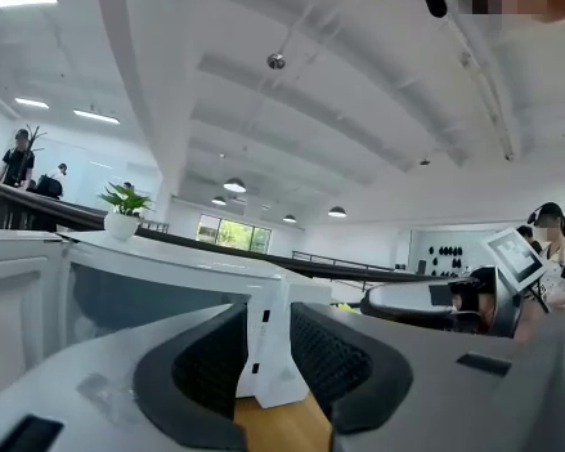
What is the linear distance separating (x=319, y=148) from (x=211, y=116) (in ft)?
8.214

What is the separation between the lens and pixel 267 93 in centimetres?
288.8

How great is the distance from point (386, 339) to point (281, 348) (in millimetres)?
283

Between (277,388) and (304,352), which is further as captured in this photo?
(277,388)

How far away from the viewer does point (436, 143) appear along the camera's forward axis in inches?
128.73

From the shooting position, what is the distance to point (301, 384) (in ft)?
1.033

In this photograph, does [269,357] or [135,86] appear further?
[135,86]

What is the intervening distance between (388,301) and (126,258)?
0.313 metres

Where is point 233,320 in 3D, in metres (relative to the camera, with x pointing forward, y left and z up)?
(0.098, 0.026, -0.051)

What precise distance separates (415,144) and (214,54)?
4141 mm

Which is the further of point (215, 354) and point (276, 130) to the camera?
point (276, 130)

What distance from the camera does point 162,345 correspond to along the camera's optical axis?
6.1 cm

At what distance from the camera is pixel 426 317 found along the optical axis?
146 mm

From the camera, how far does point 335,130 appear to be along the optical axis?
11.790 ft

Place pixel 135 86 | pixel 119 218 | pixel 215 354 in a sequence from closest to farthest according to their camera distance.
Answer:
pixel 215 354
pixel 119 218
pixel 135 86

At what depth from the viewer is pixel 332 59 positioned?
2.115 meters

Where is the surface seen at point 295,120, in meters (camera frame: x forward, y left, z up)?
(3.473, -0.275, 2.057)

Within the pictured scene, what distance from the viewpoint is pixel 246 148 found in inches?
175.18

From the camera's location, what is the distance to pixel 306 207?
242.07 inches

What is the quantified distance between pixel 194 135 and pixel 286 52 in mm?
2950

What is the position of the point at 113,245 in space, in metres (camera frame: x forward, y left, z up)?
(0.228, 0.246, -0.033)

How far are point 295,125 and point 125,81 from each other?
3.082 m

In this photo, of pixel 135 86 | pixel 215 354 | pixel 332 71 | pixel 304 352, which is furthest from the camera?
pixel 332 71
